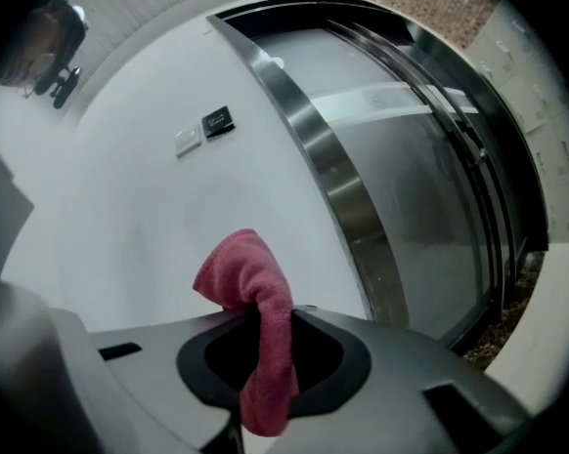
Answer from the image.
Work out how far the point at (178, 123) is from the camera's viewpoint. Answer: 35.0 cm
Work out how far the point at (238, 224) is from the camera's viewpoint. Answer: 29.2 cm
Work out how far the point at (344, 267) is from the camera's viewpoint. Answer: 26.4 cm
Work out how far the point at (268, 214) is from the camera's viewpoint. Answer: 28.7 cm
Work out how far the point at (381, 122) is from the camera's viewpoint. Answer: 45.9 cm
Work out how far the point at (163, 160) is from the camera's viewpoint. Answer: 34.0 cm
